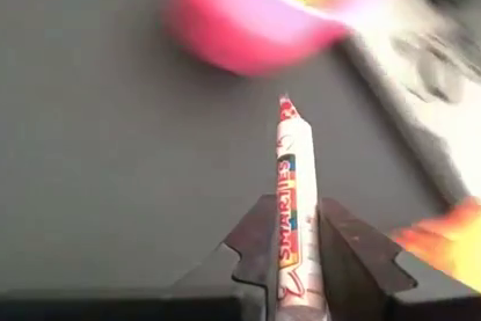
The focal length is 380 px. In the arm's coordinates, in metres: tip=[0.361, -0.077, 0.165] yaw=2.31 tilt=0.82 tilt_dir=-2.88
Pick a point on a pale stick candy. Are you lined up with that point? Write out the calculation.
Pale stick candy: pixel (291, 226)
Spot straight below the gripper: (170, 252)
Gap right in the image ≈ -0.008 m, after correcting for the viewing angle (in raw pixels, the point is right of the landing spot)
Gap up in the image ≈ -0.005 m, after correcting for the viewing angle (in raw pixels, the point is above the landing spot)
Image right, in the arm's axes = (cos(yaw), sin(yaw)) = (cos(2.31), sin(2.31)) = (-0.674, 0.739)
Image up, in the arm's axes = (-sin(yaw), cos(yaw)) = (-0.739, -0.674)
Move = gap right × image right + gap up × image up = -0.008 × (-0.674, 0.739) + (-0.005) × (-0.739, -0.674) = (0.009, -0.003) m
Target = tip + move = (0.361, -0.077) + (0.009, -0.003) = (0.370, -0.080) m
Length of the move = √(0.009² + (-0.003)²) = 0.009 m
Lined up (within 0.02 m)? 0.009 < 0.02, so yes
